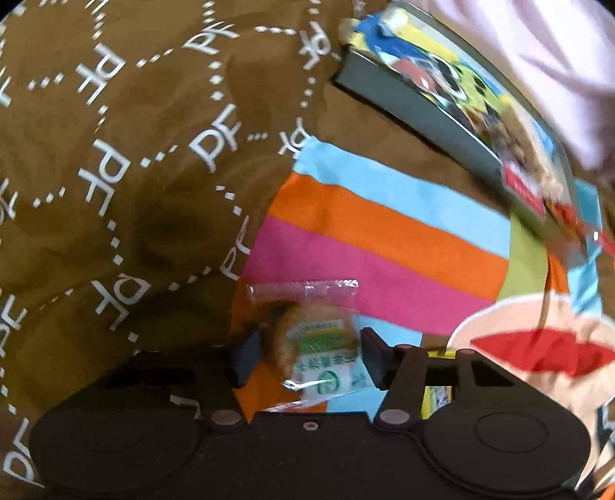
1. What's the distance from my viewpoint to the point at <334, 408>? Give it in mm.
153 millimetres.
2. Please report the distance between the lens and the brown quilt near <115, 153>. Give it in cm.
11.5 centimetres, roughly.
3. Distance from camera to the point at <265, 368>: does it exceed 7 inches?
no
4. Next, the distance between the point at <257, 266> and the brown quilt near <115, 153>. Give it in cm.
Straight line: 10.5 centimetres.
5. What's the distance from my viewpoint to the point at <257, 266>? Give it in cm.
16.6 centimetres.
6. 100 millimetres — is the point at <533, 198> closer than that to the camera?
no
